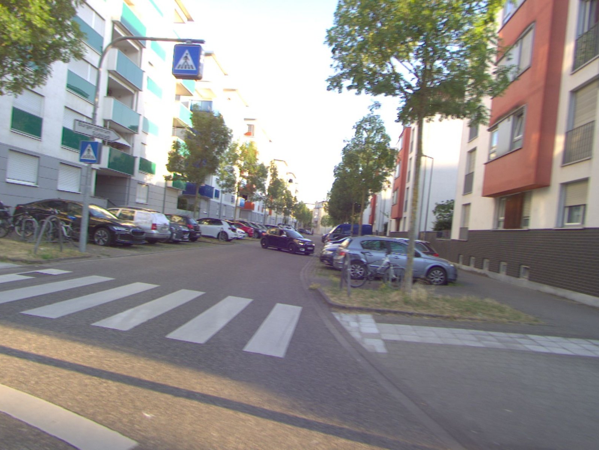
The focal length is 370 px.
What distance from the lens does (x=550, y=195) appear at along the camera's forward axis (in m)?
12.3

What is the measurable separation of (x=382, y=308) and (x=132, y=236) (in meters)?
9.86

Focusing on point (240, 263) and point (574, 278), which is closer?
point (574, 278)

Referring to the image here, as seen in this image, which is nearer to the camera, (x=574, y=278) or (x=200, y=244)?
(x=574, y=278)

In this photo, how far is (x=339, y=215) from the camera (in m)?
57.8

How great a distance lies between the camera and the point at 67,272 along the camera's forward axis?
773cm

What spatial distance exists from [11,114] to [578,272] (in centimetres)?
2157

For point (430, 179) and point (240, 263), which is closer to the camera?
point (240, 263)

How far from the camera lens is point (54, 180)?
60.0 ft

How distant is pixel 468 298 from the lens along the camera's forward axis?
9386mm

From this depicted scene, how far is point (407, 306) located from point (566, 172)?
7851 mm

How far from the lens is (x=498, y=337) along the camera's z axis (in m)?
6.02

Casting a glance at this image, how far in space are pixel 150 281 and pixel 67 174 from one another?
49.4ft

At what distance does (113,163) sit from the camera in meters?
22.4

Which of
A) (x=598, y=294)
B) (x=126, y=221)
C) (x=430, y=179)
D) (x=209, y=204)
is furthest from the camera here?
(x=209, y=204)

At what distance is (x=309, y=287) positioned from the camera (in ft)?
32.7

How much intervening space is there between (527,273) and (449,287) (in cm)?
409

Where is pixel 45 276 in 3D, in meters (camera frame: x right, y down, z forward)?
(-4.96, 0.97, 7.00)

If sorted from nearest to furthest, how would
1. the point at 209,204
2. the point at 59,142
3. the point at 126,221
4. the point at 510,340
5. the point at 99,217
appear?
1. the point at 510,340
2. the point at 99,217
3. the point at 126,221
4. the point at 59,142
5. the point at 209,204

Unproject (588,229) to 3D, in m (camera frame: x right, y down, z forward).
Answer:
(7.84, 0.13, 10.35)

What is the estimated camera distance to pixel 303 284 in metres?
10.5

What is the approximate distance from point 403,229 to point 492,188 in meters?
21.4

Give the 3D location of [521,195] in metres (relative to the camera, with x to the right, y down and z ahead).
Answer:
(8.38, -1.07, 14.33)
